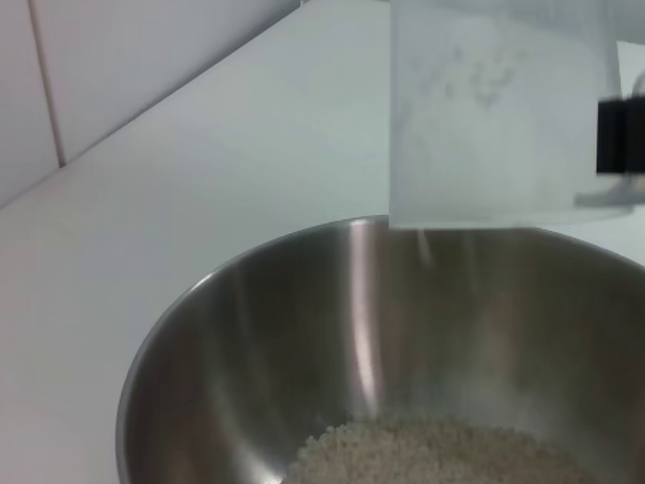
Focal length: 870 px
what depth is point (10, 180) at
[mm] The camera is 545 mm from point (10, 180).
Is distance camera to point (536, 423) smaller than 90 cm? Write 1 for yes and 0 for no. 1
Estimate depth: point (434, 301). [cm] Looks like 38.9 cm.
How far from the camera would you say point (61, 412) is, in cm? Roughly 40.2 cm from the viewpoint.
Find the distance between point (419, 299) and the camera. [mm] Estimated at 389 mm.
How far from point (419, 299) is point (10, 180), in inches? It comes to 11.4 in.
